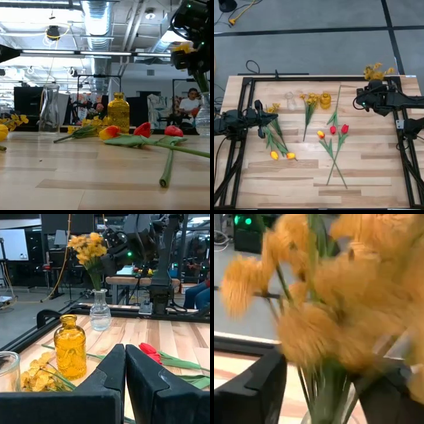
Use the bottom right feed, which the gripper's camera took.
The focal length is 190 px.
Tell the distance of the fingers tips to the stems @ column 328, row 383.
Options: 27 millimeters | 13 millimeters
27 millimeters
